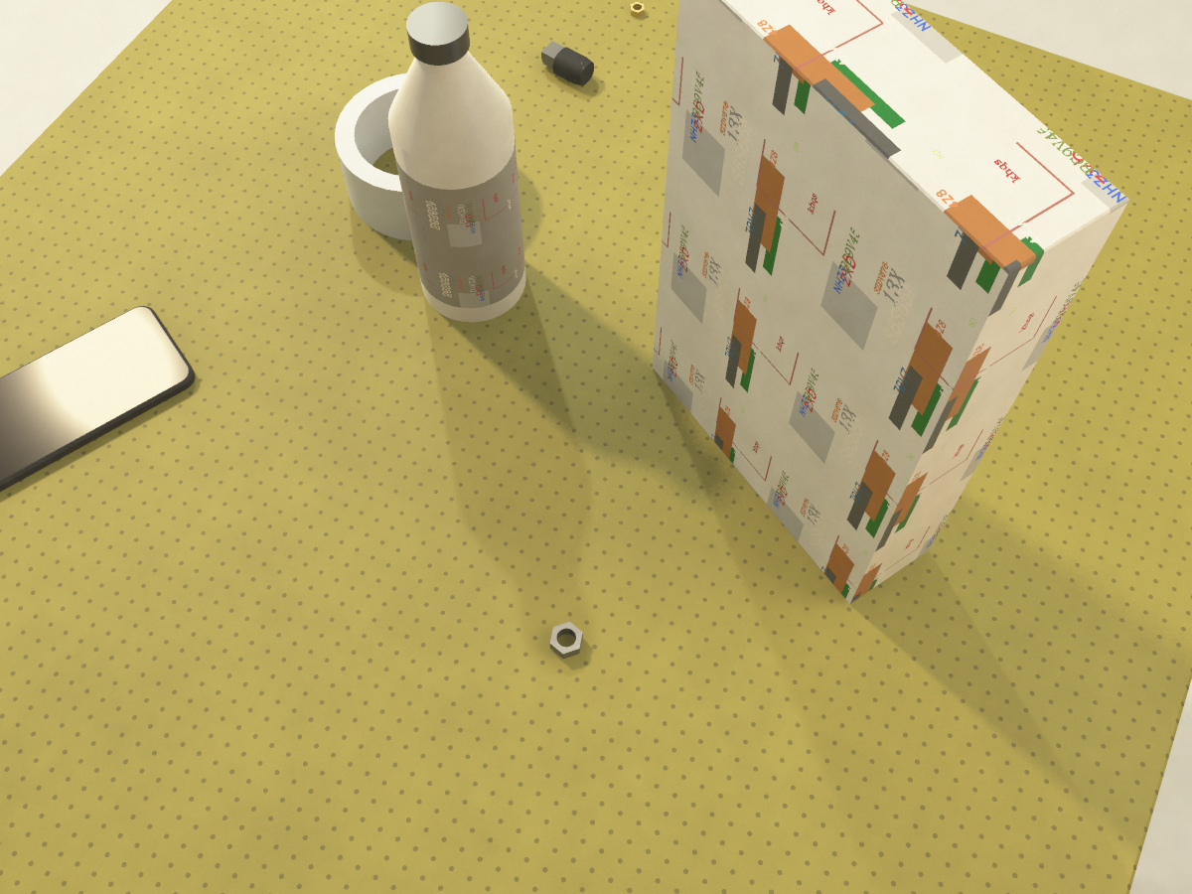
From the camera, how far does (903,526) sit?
0.610 metres

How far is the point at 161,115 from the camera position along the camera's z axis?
2.792 ft

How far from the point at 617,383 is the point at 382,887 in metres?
0.313

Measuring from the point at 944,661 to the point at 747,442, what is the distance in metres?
0.157

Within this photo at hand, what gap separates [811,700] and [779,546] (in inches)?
3.52

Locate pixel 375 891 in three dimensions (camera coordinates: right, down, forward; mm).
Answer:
(-108, 218, 604)

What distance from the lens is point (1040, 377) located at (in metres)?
0.747

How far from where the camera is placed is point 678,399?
2.427 ft

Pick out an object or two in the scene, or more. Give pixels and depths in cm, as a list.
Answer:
- bottle (458, 171): 64.7 cm
- plug (567, 64): 85.2 cm

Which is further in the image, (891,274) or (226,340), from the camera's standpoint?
(226,340)

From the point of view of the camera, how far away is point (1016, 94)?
0.860 m

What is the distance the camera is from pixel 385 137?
2.708 feet

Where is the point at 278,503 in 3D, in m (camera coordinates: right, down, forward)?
(-0.182, 0.032, 0.706)

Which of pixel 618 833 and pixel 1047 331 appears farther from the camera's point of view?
pixel 618 833

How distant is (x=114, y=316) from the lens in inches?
30.29

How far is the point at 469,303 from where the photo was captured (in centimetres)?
75.0

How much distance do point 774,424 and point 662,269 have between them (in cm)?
10.4
